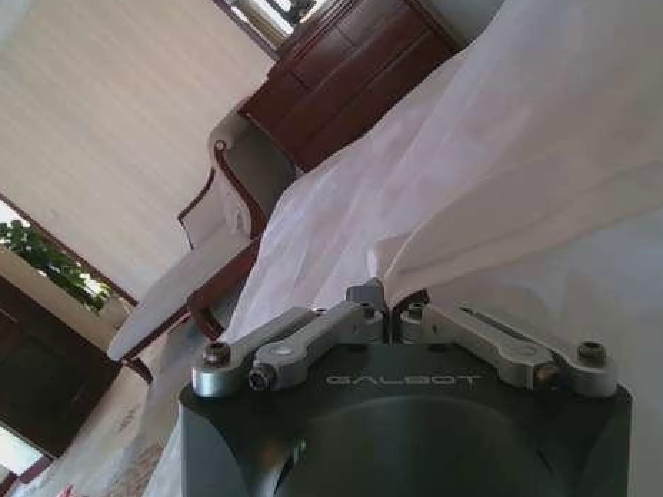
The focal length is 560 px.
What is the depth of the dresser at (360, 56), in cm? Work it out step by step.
Actual size: about 110.0 cm
Opposite edges: (269, 136), (422, 2)
Size in the image = sqrt((422 - 269)^2 + (136 - 2)^2) = 203 px
Distance from the camera = focal length * actual size / size in the image = 560 * 110.0 / 203 = 303.4 cm
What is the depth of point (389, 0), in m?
2.761
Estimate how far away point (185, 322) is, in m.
4.163
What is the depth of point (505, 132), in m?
0.431
